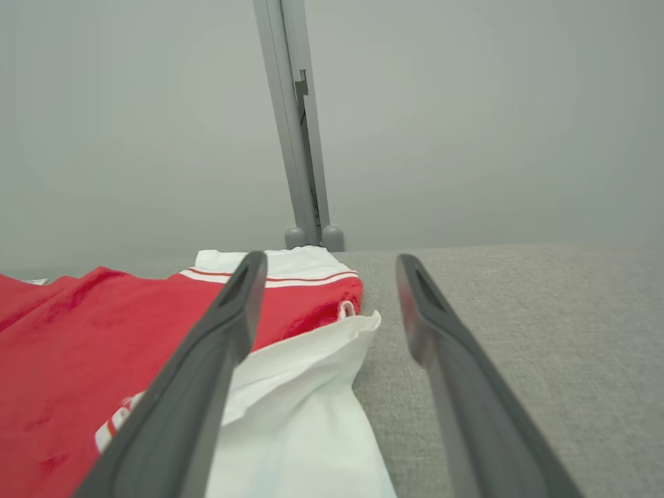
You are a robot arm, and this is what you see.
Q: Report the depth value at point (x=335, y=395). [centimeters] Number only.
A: 16.9
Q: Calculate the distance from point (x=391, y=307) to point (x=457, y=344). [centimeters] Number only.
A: 17.1
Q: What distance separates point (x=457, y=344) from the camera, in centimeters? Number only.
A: 7.6
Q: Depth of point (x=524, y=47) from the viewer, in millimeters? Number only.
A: 448
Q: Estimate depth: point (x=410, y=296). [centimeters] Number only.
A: 9.2
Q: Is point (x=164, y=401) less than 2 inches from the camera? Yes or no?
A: No
